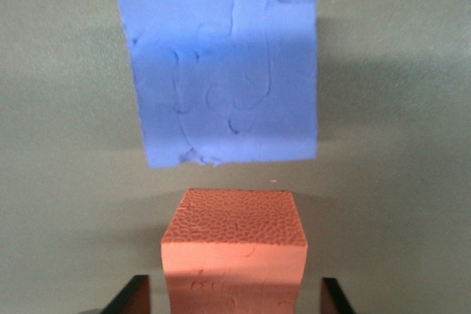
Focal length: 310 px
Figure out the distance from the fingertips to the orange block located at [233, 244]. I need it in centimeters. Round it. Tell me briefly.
Estimated at 6 cm.
